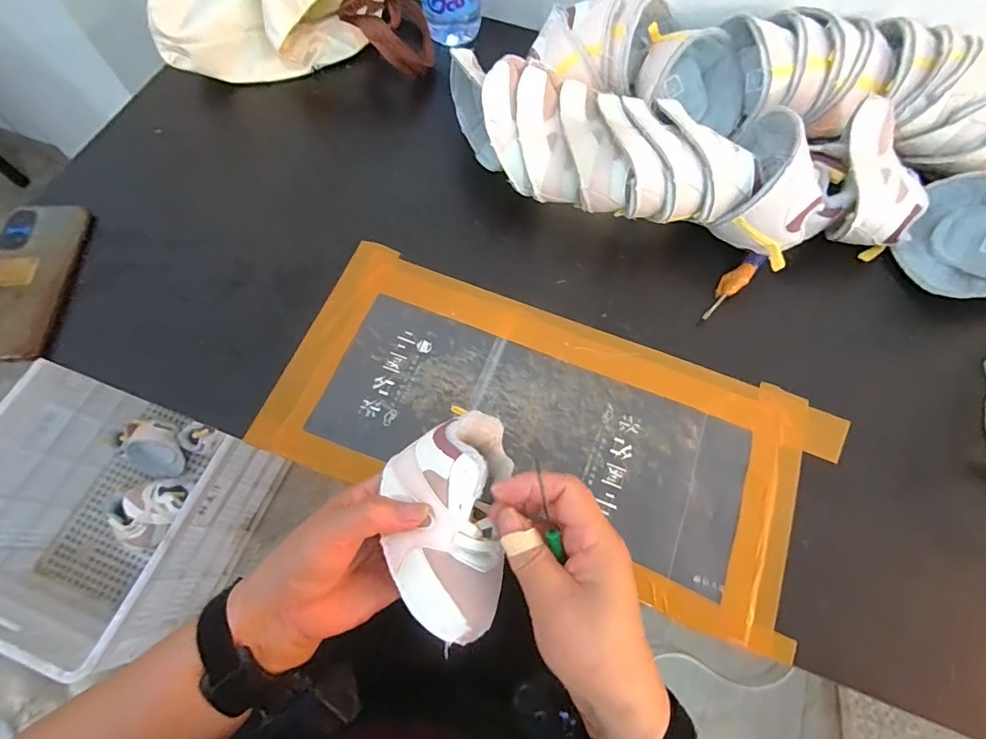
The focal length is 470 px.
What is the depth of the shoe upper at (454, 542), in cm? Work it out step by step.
Endpoints: (470, 411), (447, 645)
Actual size ≈ 15.4 cm
Size in pixels = √((470 - 447)² + (645 - 411)²) = 235 px
Distance from the camera = focal length × actual size / size in pixels = 470 × 15.4 / 235 = 30.8 cm
